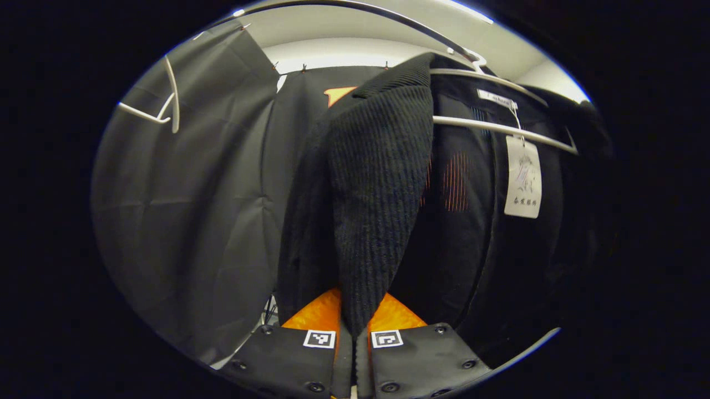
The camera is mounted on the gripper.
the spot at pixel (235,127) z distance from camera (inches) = 25
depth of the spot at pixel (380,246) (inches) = 4
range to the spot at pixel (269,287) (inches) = 31
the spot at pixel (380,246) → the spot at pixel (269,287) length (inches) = 39
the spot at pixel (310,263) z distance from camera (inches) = 5
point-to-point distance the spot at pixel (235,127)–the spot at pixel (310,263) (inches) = 33
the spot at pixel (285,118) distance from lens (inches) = 35
